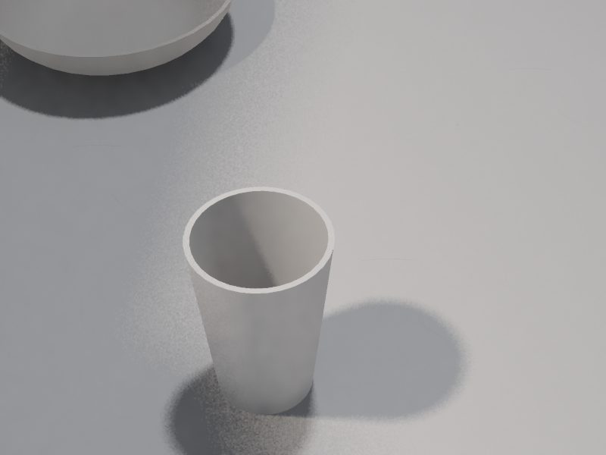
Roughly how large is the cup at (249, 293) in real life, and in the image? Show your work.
Physical size ≈ 11.6 cm
Edges: (233, 404), (266, 187)
Apparent size = sqrt((266 - 233)^2 + (404 - 187)^2) = 219 px
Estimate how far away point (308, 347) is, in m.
0.61
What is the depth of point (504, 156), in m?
0.78
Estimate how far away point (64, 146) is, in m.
0.80
